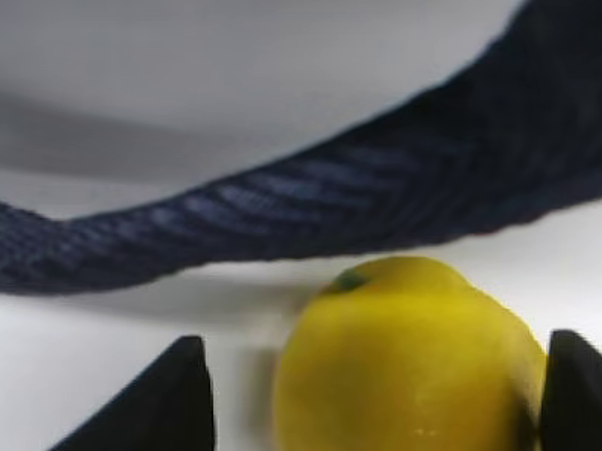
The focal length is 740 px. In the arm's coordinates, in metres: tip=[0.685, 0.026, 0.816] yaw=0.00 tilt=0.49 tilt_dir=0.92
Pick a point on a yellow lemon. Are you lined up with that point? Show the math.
Yellow lemon: pixel (409, 426)
Where the gripper would land: (374, 386)
Error right in the picture ~ 0.003 m
Error up in the picture ~ -0.004 m
Picture right, in the arm's axes = (cos(yaw), sin(yaw)) = (cos(0.00), sin(0.00)) = (1.000, 0.000)
Picture up, in the arm's axes = (-sin(yaw), cos(yaw)) = (0.000, 1.000)
Move = error right * picture right + error up * picture up = 0.003 * (1.000, 0.000) + (-0.004) * (0.000, 1.000) = (0.003, -0.004) m
Goal = tip + move = (0.685, 0.026) + (0.003, -0.004) = (0.688, 0.022) m
Length of the move = sqrt(0.003**2 + (-0.004)**2) = 0.005 m
Lined up (within 0.02 m)? 0.005 < 0.02, so yes
